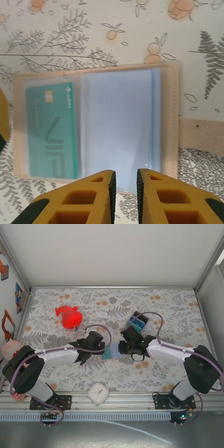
Input: Is the card holder near (97, 123) positioned less than 2 inches from the arm's fingertips?
Output: no
Input: Say whether the teal credit card near (50, 130) is less than 8.6 inches from the pincer tips.
Output: yes
